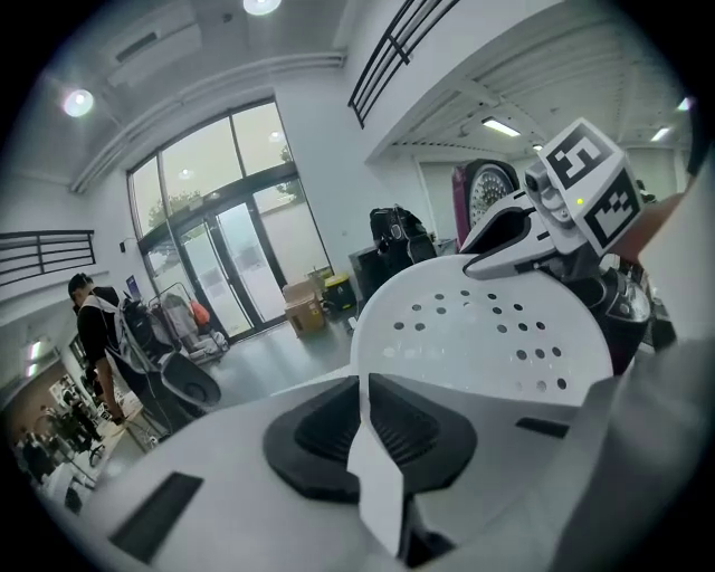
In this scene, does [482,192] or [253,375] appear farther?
[253,375]

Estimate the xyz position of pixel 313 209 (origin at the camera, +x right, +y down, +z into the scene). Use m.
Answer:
(-0.821, -1.382, 2.689)

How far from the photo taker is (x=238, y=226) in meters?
2.50

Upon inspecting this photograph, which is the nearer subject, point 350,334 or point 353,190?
point 350,334

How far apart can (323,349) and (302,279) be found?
1313 mm

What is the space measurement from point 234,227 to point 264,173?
3.597 feet

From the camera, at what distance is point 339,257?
3.00 m

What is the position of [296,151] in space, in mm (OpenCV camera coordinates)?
(-1110, -2388, 2321)

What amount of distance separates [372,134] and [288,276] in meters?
2.85

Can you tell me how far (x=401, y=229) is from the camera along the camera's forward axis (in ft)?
5.07

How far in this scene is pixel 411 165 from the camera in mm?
2959

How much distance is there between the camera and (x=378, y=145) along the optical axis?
7.062ft

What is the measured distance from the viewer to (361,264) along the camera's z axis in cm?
226.7

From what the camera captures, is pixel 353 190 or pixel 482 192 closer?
pixel 482 192

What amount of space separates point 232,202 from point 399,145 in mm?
3342

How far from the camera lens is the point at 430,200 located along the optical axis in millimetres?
3259

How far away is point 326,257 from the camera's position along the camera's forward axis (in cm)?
308.9
